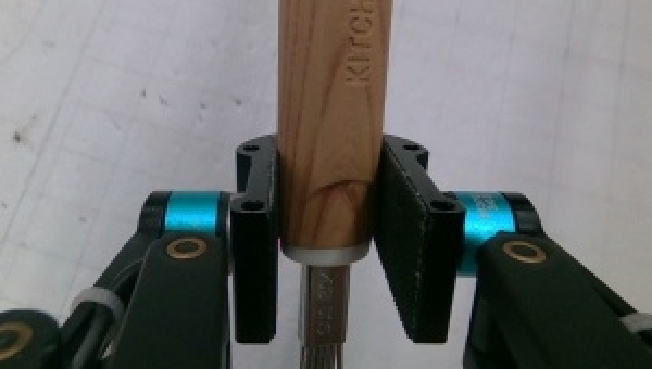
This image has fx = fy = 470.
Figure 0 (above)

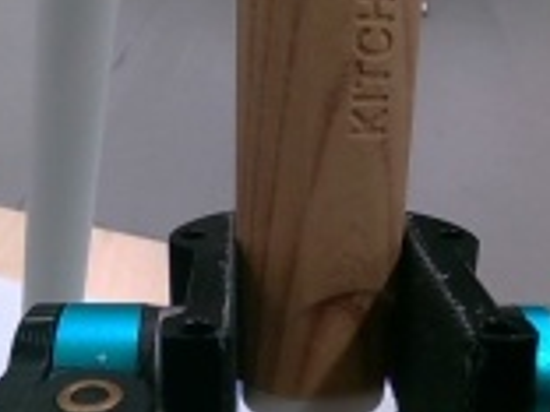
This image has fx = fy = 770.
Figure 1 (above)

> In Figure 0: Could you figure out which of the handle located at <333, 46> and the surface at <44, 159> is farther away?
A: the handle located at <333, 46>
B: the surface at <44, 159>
B
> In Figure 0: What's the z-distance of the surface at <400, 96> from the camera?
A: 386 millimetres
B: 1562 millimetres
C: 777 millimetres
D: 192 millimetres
D
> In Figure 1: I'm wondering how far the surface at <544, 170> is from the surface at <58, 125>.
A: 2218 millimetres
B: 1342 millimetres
A
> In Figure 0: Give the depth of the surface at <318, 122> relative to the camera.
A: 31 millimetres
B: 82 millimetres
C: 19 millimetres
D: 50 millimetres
B
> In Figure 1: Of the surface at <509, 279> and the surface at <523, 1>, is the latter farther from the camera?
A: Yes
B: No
A
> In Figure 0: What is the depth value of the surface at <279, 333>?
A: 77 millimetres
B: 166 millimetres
B
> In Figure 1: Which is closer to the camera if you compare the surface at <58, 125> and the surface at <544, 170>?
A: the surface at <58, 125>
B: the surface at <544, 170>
A
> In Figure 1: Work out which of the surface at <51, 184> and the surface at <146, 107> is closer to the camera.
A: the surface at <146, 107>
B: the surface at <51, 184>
B
